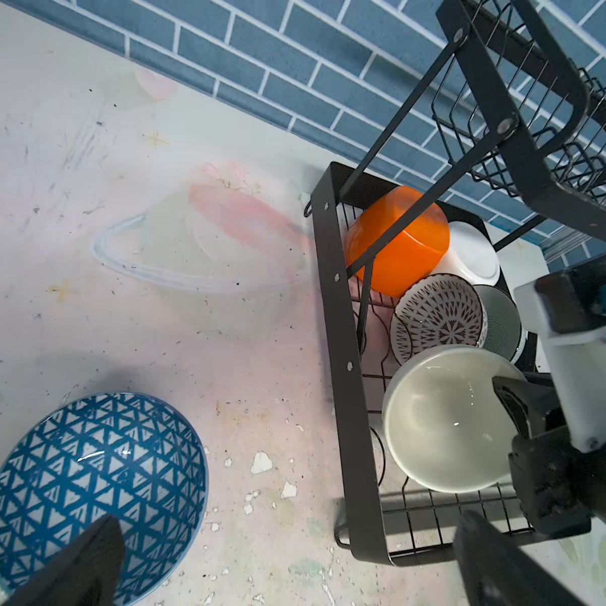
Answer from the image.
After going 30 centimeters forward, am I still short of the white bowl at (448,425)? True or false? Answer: false
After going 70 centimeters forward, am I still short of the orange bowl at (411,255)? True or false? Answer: false
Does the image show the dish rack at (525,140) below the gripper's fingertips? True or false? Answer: false
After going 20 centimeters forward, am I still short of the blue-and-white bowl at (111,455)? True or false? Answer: false
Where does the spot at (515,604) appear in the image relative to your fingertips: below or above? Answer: below
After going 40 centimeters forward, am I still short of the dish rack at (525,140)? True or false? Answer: false
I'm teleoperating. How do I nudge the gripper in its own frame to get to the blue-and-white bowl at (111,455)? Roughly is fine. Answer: 13 centimeters left; 10 centimeters down; 12 centimeters forward
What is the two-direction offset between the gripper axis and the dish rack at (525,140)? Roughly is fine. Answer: 14 centimeters right; 9 centimeters up
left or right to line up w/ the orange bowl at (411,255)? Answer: right
